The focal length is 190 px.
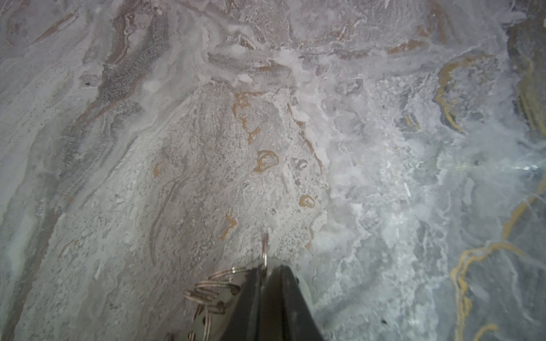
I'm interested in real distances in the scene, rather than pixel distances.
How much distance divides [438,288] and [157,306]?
0.15 meters

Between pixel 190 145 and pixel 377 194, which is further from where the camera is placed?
pixel 190 145

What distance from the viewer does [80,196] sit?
0.13 metres

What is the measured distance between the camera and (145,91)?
14.9cm

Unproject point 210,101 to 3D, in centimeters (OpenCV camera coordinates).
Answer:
(-4.3, -4.4, 13.8)

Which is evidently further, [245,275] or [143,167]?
[143,167]

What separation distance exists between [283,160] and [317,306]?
75 millimetres

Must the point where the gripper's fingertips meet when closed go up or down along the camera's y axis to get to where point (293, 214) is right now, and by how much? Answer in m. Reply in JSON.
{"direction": "up", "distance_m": 0.026}

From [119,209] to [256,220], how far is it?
9.3 cm

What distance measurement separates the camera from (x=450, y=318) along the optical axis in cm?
8.8

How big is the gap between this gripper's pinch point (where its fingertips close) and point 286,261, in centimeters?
1.4

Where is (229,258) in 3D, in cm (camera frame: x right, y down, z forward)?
(-2.3, 4.9, 10.9)

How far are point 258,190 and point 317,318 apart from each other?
0.224 feet

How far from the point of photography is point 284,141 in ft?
0.40

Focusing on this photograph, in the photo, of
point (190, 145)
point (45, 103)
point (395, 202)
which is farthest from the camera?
point (45, 103)

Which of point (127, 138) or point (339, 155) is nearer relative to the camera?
point (339, 155)

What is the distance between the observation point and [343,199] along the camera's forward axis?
10.8cm

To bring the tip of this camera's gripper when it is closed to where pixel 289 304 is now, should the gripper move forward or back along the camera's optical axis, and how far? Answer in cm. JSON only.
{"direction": "back", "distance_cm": 2.5}

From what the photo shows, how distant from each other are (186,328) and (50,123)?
18.4 cm

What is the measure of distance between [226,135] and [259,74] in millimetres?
48

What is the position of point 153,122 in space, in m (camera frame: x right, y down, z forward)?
(-0.086, -0.031, 0.141)

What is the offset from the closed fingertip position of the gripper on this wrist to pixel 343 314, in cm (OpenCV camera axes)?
(3.7, 1.7, 0.0)

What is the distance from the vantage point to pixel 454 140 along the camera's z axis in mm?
107

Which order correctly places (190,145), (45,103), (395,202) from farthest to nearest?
(45,103) > (190,145) > (395,202)

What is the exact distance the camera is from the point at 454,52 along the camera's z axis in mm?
120

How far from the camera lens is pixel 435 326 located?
3.47 inches

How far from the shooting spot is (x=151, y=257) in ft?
0.38
